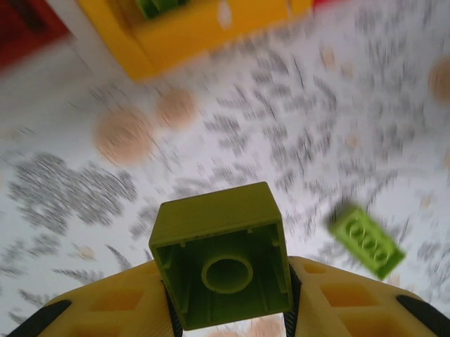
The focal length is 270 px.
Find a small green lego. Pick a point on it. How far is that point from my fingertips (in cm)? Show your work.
Where the fingertips would meet: pixel (232, 269), depth: about 9.4 cm
Small green lego: pixel (354, 227), depth: about 21.9 cm
Forward = object depth - fingertip depth = 21.9 - 9.4 = 12.5 cm
Right of the fingertips: about 10.0 cm
Down from the fingertips: about 1.3 cm
Total distance = sqrt(forward^2 + right^2 + down^2) = sqrt(12.5^2 + 10.0^2 + 1.3^2) = 16.1 cm
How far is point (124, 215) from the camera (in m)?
0.20
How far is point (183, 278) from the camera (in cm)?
8.1
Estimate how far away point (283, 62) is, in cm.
20.1
